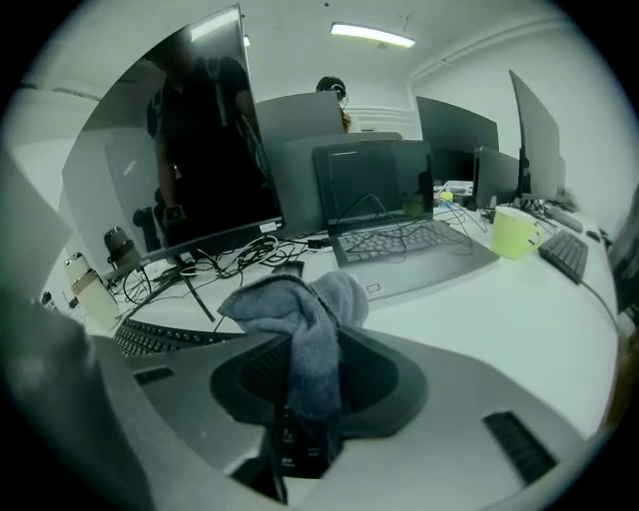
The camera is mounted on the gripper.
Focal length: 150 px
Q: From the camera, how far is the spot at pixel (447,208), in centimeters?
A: 39.0
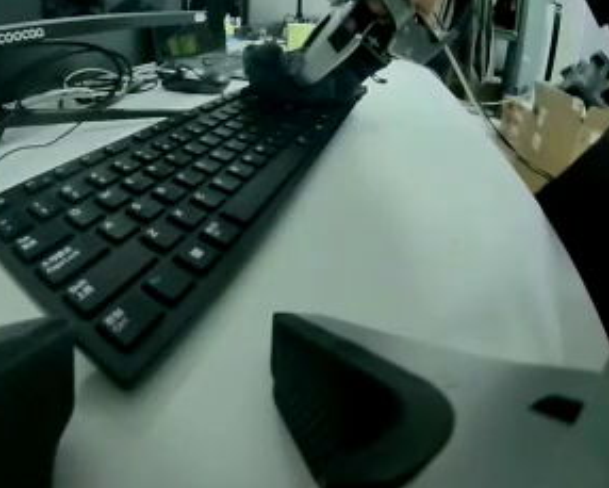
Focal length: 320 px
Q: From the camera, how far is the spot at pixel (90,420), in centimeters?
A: 8.5
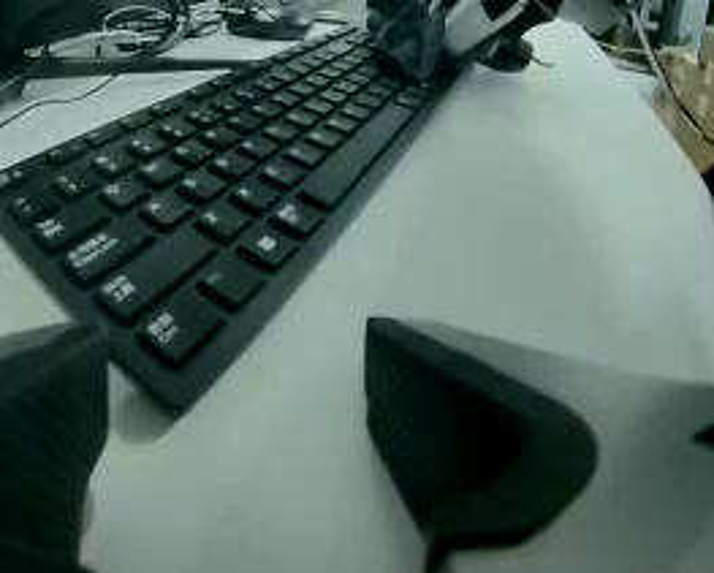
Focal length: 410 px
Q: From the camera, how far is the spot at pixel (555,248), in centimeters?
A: 18.6
